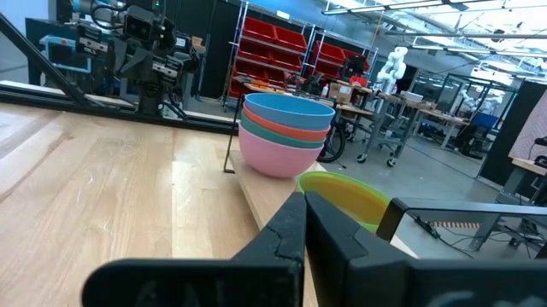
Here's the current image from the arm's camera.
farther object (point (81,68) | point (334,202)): point (81,68)
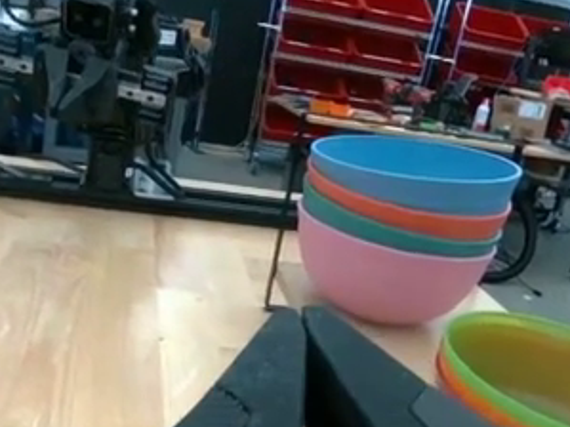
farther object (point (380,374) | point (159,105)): point (159,105)
